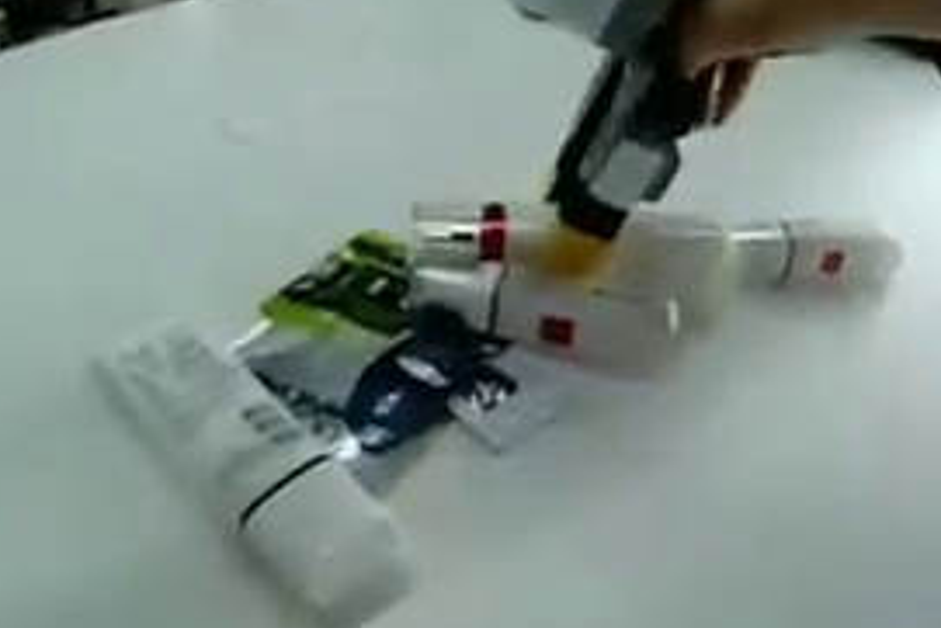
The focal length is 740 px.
the small white bottle at (x=203, y=411) physical width:
42 mm
camera-to-small white bottle at (x=203, y=411) distance:
273 mm
